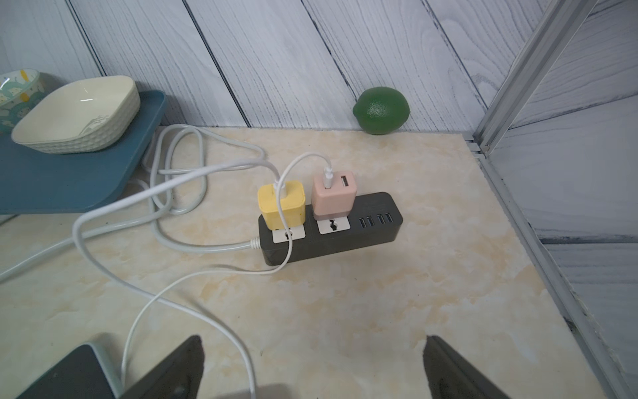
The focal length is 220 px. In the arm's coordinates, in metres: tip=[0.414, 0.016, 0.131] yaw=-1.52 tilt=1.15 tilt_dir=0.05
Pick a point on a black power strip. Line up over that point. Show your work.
Black power strip: at (375, 218)
Going straight down, the gripper lands at: (316, 371)
Error right in the picture: about 0.062 m
Error up in the picture: about 0.126 m
Picture right, in the arm's axes = (cos(yaw), sin(yaw)) = (cos(-1.52), sin(-1.52)) = (0.051, -0.999)
Picture up, in the arm's axes = (-sin(yaw), cos(yaw)) = (0.999, 0.051)
Move = error right * picture right + error up * picture up = 0.062 * (0.051, -0.999) + 0.126 * (0.999, 0.051) = (0.129, -0.056) m
New position = tip + move = (0.414, 0.016) + (0.129, -0.056) = (0.543, -0.040) m
Length of the move = sqrt(0.129^2 + (-0.056)^2) = 0.141 m
Already lined up (within 0.02 m)? 0.141 >= 0.02, so no
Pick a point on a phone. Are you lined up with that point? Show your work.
Phone: at (83, 376)
Going straight down, the gripper lands at: (316, 371)
Error right in the picture: about -0.190 m
Error up in the picture: about -0.006 m
Picture right, in the arm's axes = (cos(yaw), sin(yaw)) = (cos(-1.52), sin(-1.52)) = (0.051, -0.999)
Picture up, in the arm's axes = (-sin(yaw), cos(yaw)) = (0.999, 0.051)
Move = error right * picture right + error up * picture up = -0.190 * (0.051, -0.999) + (-0.006) * (0.999, 0.051) = (-0.016, 0.190) m
New position = tip + move = (0.414, 0.016) + (-0.016, 0.190) = (0.398, 0.206) m
Length of the move = sqrt((-0.016)^2 + 0.190^2) = 0.191 m
Lined up (within 0.02 m)? 0.191 >= 0.02, so no
